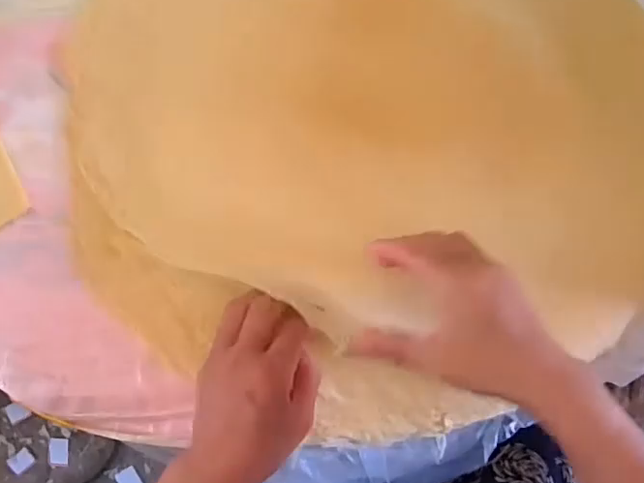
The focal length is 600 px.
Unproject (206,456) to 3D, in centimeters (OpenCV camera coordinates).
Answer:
(-6.8, 12.8, 33.4)

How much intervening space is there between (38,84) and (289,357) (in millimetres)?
312

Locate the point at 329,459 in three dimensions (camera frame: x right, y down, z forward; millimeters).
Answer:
(7, 164, 429)

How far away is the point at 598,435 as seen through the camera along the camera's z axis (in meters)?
0.300

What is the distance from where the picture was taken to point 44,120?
0.438 meters

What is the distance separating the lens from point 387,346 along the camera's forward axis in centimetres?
34.9

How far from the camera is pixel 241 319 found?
37.3cm

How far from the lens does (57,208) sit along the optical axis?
16.36 inches

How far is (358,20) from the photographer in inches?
19.72

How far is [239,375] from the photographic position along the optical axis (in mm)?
345

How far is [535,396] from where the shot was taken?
12.24 inches

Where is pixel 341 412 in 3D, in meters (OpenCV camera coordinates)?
(0.015, 0.122, 0.417)

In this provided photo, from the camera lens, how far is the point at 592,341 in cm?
45.2
